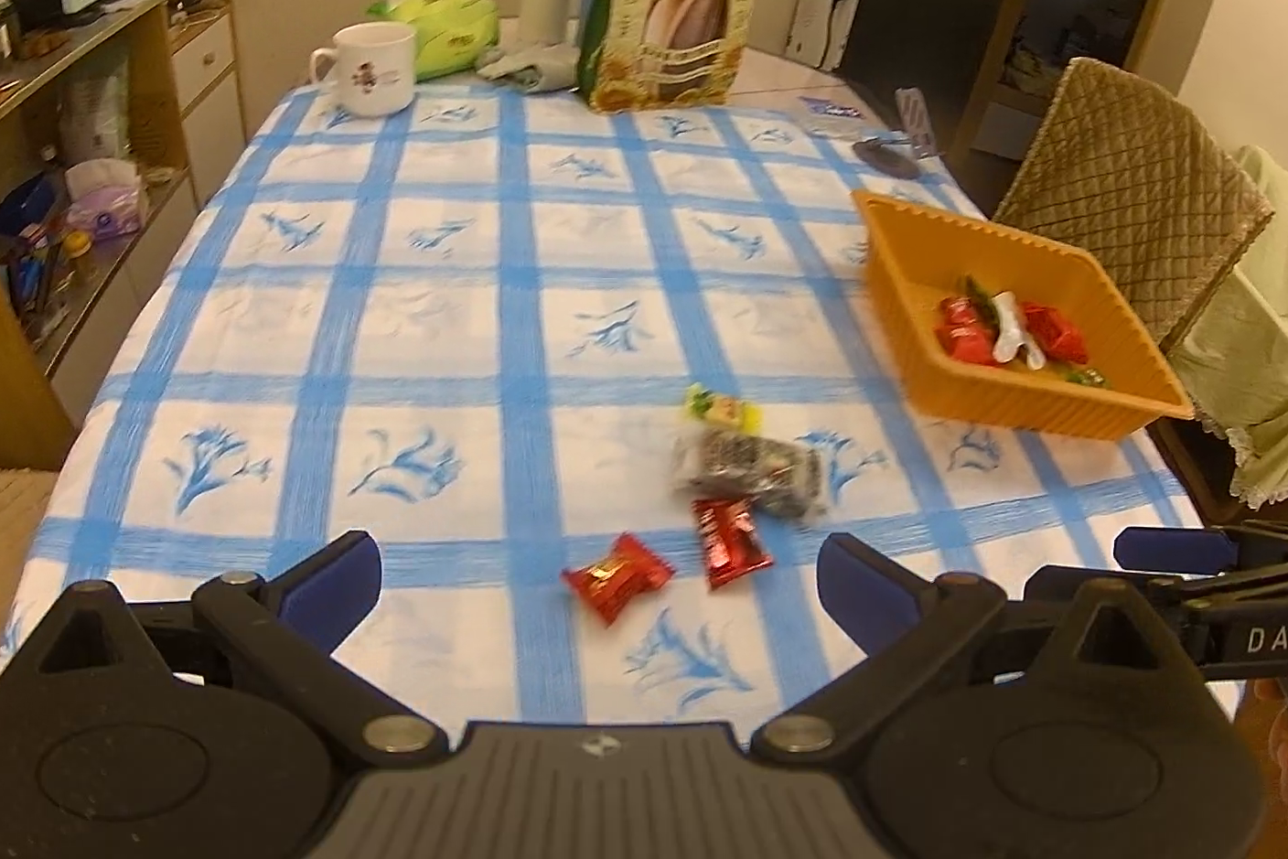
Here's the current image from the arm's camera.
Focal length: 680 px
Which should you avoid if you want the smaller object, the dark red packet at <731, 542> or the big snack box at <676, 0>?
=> the big snack box
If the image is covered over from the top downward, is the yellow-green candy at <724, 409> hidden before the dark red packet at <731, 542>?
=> yes
